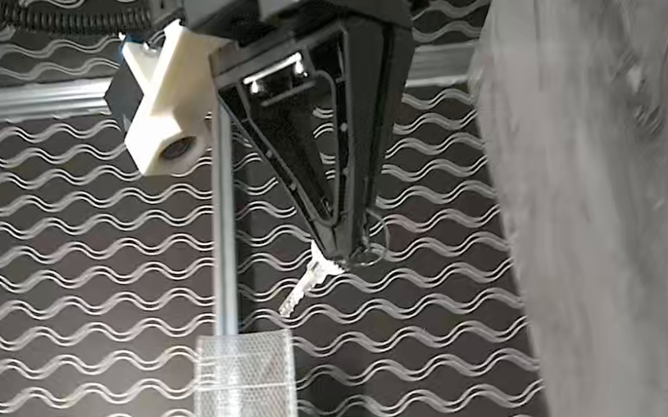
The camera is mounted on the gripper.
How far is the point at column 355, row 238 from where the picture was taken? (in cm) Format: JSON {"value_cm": 20.6}
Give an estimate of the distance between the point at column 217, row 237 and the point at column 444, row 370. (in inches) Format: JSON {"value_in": 13.9}
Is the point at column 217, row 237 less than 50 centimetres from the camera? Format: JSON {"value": false}
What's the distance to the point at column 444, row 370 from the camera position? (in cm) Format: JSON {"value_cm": 72.7}
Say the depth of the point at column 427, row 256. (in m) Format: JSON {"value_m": 0.808}
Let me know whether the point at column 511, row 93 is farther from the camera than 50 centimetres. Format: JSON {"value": true}
